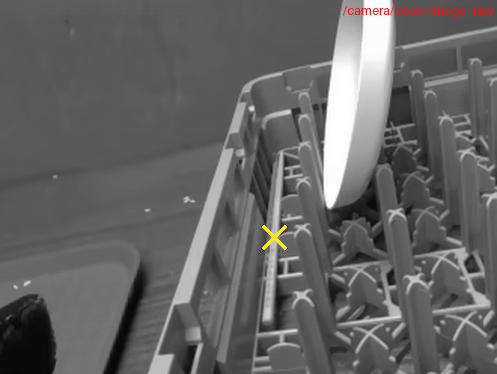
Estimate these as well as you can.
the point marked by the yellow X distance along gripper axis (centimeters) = 25.3
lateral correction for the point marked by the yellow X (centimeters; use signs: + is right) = -0.8
